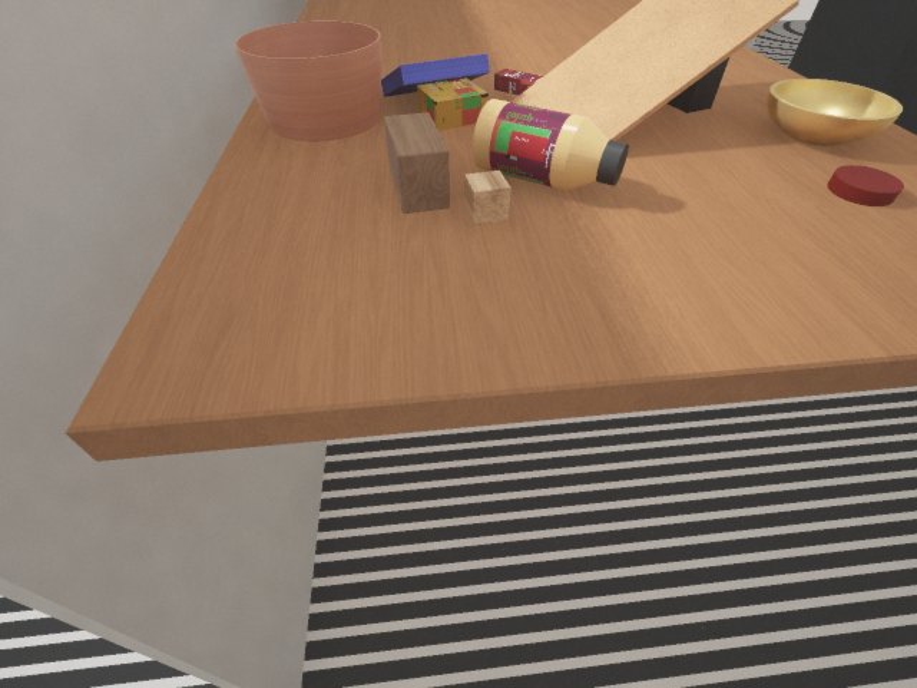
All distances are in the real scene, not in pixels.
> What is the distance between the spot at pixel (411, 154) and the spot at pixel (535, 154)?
94 mm
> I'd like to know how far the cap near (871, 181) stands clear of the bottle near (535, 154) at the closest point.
169 mm
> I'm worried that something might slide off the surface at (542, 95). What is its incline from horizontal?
28°
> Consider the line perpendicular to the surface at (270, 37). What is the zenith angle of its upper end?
85°
